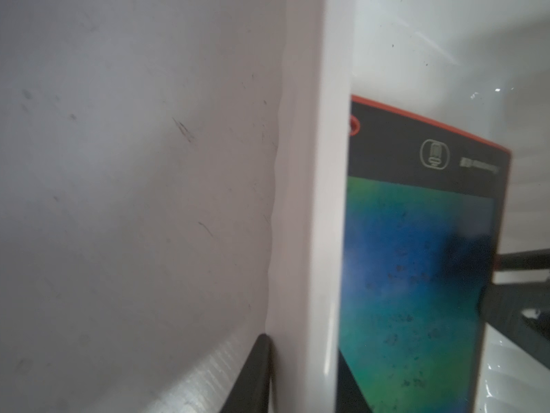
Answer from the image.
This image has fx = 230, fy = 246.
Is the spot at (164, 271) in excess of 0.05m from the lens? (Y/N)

Y

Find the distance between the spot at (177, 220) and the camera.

0.093m

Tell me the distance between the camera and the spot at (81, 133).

0.082m

